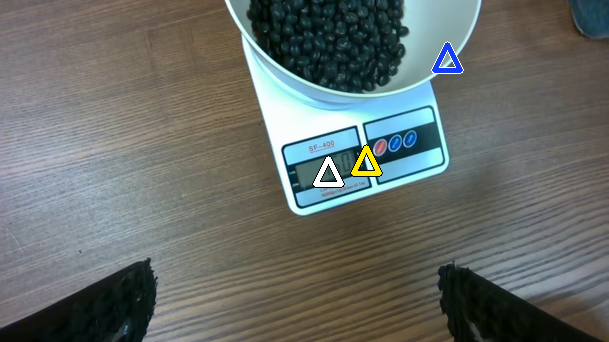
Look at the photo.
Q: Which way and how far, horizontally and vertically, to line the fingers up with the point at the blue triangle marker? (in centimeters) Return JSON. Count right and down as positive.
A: {"right_cm": 9.0, "down_cm": -5.2}
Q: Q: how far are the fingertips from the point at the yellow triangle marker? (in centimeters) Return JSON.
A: {"estimate_cm": 18.6}
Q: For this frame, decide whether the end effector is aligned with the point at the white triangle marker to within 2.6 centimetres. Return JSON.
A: {"estimate": false}
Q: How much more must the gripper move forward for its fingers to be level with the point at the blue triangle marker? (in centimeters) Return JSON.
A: {"estimate_cm": 13.4}
